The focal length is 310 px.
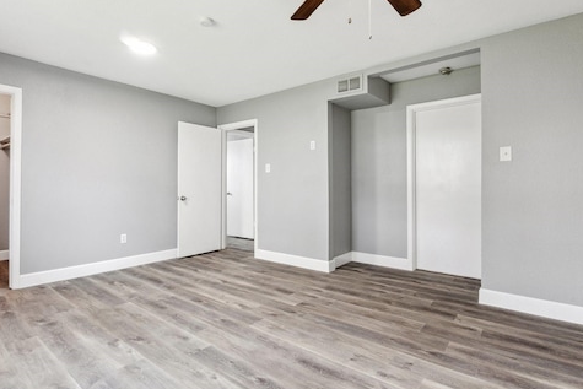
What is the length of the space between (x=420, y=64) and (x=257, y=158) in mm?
2542

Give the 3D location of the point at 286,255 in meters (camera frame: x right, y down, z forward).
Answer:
(-0.09, 0.85, 4.49)

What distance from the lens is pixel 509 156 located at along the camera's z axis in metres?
2.89

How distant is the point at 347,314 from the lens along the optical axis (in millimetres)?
2789

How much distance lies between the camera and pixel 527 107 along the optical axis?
2.81m

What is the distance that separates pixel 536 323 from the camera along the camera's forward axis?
2661mm

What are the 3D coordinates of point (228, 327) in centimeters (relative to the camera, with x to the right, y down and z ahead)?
(-50, 103, 249)

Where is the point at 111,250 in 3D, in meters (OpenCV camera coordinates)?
(-2.36, 0.72, 3.98)

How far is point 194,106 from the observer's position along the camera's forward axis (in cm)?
495

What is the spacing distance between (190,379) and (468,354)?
1.77m

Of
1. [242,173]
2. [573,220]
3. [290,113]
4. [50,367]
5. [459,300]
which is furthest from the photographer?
[242,173]

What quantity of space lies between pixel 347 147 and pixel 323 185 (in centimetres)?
82

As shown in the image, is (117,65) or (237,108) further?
(237,108)

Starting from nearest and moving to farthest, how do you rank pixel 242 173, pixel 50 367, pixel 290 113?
pixel 50 367 < pixel 290 113 < pixel 242 173

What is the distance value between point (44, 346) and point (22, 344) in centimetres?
18

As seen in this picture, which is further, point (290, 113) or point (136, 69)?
point (290, 113)

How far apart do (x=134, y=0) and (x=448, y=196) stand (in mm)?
3840

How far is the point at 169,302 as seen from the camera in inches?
117

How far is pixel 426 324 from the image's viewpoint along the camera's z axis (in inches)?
103

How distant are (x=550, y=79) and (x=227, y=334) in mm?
3337

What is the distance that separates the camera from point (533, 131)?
2.79 m

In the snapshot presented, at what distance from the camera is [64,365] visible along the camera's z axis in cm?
192

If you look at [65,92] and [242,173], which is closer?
[65,92]
